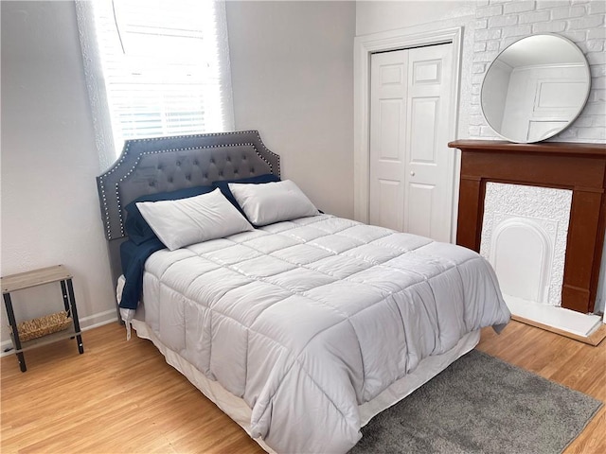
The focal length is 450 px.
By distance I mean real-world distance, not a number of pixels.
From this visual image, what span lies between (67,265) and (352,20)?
330 cm

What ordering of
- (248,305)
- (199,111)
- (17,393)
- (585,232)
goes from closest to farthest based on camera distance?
(248,305) → (17,393) → (585,232) → (199,111)

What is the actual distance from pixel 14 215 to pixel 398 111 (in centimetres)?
320

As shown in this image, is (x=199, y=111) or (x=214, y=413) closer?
(x=214, y=413)

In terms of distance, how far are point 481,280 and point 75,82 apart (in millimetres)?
2786

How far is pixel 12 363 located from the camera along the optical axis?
2777mm

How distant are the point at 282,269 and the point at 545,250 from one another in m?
2.01

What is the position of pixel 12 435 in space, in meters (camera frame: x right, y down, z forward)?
(-1.39, 1.00, 2.15)

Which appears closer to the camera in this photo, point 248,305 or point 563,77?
point 248,305

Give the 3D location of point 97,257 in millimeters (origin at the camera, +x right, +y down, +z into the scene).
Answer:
(-1445, 216, 3156)

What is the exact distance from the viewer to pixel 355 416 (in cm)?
168

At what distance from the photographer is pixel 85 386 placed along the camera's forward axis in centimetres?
252

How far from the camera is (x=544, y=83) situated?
10.0 ft

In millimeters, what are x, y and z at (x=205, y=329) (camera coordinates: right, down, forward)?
(-468, 495, 2168)

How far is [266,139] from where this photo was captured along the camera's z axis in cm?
395

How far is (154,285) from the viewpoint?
261 centimetres

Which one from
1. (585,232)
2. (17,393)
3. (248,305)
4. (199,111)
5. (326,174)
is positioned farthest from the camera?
(326,174)

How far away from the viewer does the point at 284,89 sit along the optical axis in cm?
400

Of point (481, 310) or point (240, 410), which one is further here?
point (481, 310)

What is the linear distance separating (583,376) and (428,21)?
2.89m

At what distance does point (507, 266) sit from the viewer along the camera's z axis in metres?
3.44

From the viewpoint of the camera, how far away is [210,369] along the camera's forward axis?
85.4 inches

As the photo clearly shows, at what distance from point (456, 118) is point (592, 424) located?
2472mm
